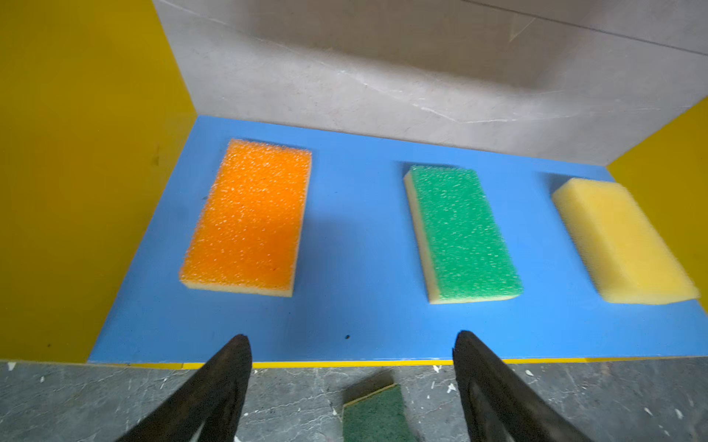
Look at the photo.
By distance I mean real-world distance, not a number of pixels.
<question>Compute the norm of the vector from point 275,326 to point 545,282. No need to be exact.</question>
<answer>23 cm</answer>
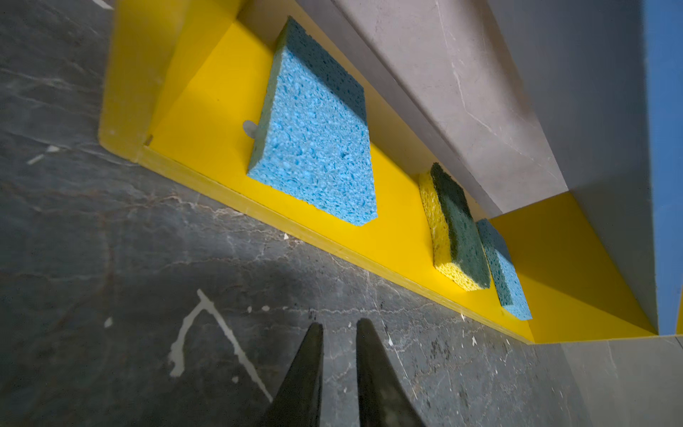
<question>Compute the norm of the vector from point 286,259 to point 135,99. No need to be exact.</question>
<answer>8 cm</answer>
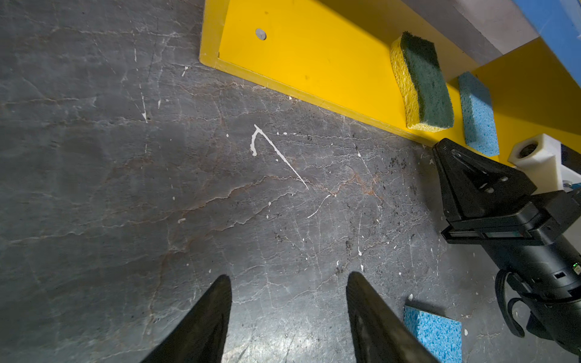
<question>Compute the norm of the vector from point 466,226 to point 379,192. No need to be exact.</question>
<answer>9 cm</answer>
